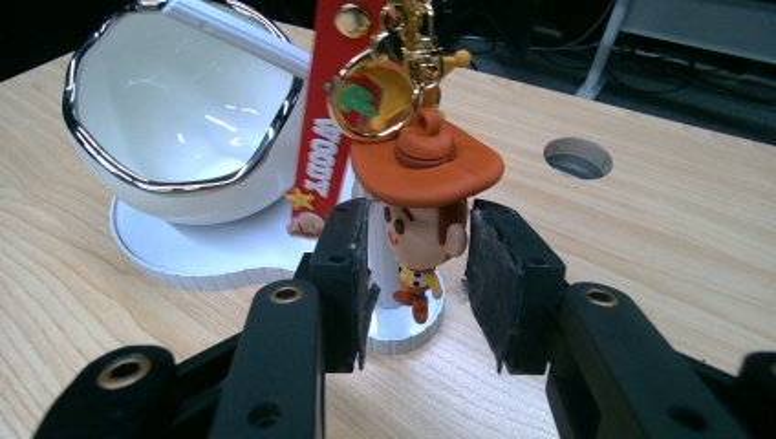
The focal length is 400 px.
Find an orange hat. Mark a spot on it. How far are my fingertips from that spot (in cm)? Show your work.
Where the fingertips would meet: pixel (418, 242), depth ≈ 11.2 cm
Orange hat: pixel (427, 169), depth ≈ 8.3 cm
Ahead = object depth − fingertip depth = 8.3 − 11.2 = -2.9 cm
Right of the fingertips ≈ 0.0 cm
Down from the fingertips ≈ -1.7 cm
Straight-line distance = √(ahead² + right² + down²) = √((-2.9)² + 0.0² + (-1.7)²) = 3.4 cm
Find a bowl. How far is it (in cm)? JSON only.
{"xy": [182, 108], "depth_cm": 26.4}
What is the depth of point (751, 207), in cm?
26.3
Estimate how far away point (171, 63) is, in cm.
24.5
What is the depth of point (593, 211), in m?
0.265
